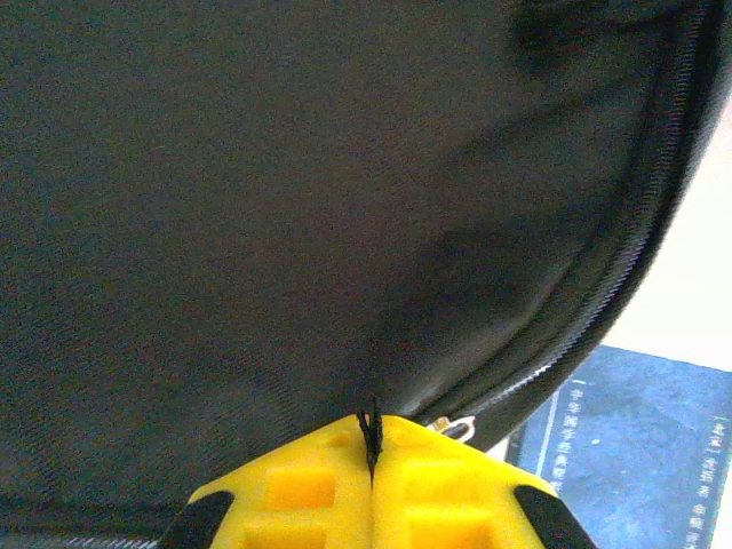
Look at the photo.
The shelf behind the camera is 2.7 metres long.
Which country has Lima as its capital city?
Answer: Peru
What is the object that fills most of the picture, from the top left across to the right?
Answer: It is a black bag with a zip along its edge.
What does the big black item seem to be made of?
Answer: Woven fabric
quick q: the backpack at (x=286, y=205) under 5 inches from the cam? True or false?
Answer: false
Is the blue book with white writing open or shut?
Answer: Shut
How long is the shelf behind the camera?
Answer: 2.7 metres
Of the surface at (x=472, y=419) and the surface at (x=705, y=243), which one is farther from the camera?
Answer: the surface at (x=705, y=243)
